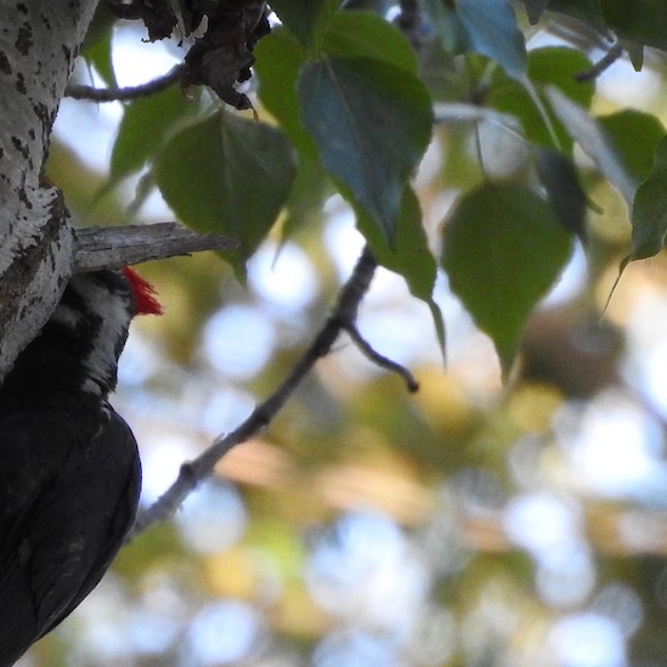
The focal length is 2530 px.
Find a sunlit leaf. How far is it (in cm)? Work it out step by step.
Location: (367, 129)
Opposite edges: (342, 57), (396, 235)
Size in the image = √((396 − 342)² + (235 − 57)²) = 186 px
Real size ≈ 10.0 cm
Depth = focal length × real size ÷ size in the image = 2530 × 10.0 ÷ 186 = 136.0 cm
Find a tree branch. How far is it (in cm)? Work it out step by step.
Location: (281, 393)
Opposite edges: (133, 536), (374, 270)
Size in the image = √((374 − 133)² + (536 − 270)²) = 359 px
Real size ≈ 24.1 cm
Depth = focal length × real size ÷ size in the image = 2530 × 24.1 ÷ 359 = 169.8 cm
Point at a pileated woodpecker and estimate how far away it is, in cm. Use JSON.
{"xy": [6, 529], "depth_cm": 179.2}
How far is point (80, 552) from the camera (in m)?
1.82
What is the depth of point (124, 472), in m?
1.85
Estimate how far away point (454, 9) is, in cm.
143.0
